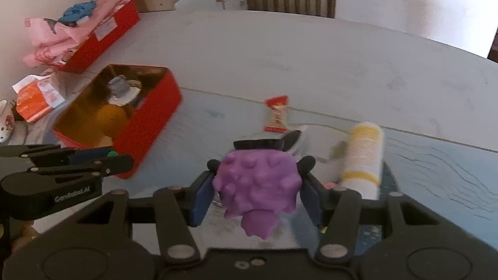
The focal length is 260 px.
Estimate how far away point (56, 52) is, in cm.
46.9
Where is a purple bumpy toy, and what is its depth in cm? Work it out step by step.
Position in the image: (258, 185)
Edges: (213, 179), (296, 201)
Size in pixels = sqrt((296 - 213)^2 + (201 - 179)^2) = 86 px
Physical size ≈ 4.2 cm
Depth = focal length * physical size / size in pixels = 260 * 4.2 / 86 = 12.7 cm
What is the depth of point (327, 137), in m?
0.347
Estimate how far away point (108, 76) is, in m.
0.463
